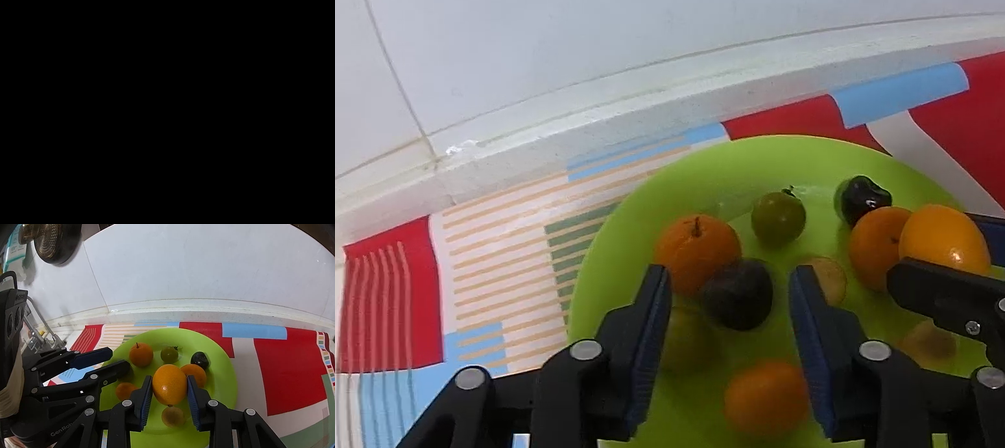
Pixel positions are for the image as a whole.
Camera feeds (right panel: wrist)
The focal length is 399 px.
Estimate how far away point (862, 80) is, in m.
0.292
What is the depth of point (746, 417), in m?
0.129
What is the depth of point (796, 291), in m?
0.107
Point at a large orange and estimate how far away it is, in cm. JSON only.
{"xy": [944, 241], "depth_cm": 11.8}
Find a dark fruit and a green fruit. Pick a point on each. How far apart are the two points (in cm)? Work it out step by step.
Dark fruit: at (862, 197), depth ≈ 19.9 cm
Green fruit: at (777, 216), depth ≈ 19.4 cm
Difference in the image plane ≈ 4.7 cm
Depth difference = 19.9 − 19.4 = 0.5 cm
Total distance = √(difference in the image plane² + depth difference²) = √(4.7² + 0.5²) = 4.7 cm
